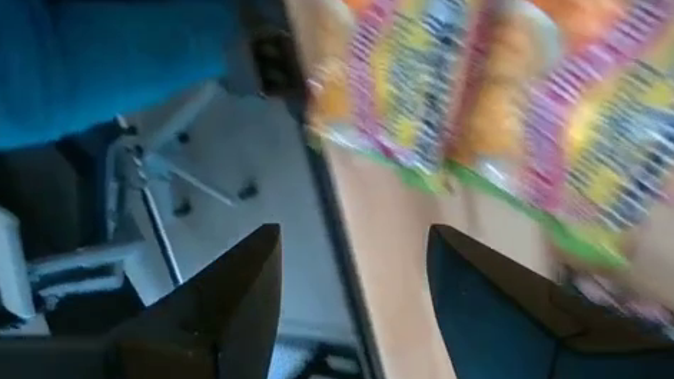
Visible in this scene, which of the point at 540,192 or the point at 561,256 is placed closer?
the point at 540,192

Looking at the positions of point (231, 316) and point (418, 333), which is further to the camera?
point (418, 333)

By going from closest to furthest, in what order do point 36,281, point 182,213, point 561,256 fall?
point 561,256 → point 36,281 → point 182,213

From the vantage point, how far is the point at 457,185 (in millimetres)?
307

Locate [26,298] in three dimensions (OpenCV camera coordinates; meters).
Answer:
(-0.662, 0.232, 0.955)

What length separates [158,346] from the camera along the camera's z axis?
0.04m

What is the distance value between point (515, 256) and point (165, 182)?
4.415 feet

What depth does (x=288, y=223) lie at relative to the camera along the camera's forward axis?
1.45 metres

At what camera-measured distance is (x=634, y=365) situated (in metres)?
0.05

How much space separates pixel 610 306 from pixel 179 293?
28.8cm

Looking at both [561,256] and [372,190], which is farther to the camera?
[372,190]

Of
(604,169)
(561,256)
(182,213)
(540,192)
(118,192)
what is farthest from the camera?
(182,213)

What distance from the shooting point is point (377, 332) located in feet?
1.31

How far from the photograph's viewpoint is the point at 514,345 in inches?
2.80

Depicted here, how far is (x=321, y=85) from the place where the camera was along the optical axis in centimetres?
29.1

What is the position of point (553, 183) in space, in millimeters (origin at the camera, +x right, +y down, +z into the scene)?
(107, -3, 235)

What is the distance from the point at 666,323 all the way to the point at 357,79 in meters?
0.22

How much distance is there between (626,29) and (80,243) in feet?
3.92

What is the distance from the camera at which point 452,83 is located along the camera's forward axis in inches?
9.49

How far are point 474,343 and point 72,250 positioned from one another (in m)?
1.24

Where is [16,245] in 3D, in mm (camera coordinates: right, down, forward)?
(-646, 113, 896)

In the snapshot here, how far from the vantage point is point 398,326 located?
1.264 feet

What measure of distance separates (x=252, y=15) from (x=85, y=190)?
937mm
